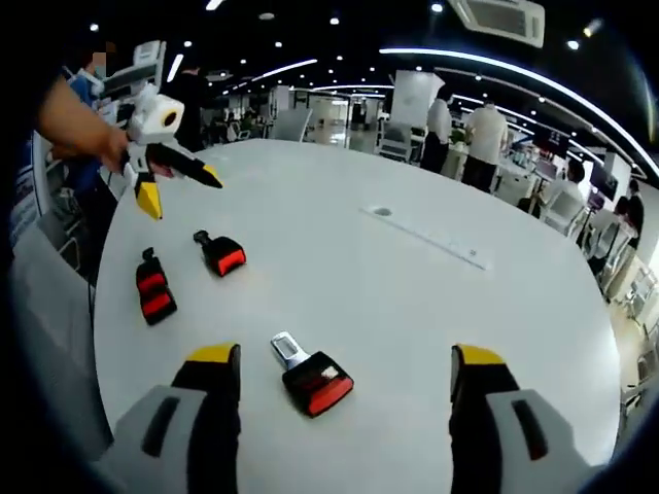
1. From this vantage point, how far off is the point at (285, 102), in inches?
204.0
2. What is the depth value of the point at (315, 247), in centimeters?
35.3
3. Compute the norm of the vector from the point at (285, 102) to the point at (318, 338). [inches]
270.6
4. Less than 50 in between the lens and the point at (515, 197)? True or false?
false
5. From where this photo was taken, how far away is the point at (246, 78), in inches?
181.9
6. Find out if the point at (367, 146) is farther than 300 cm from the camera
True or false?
true
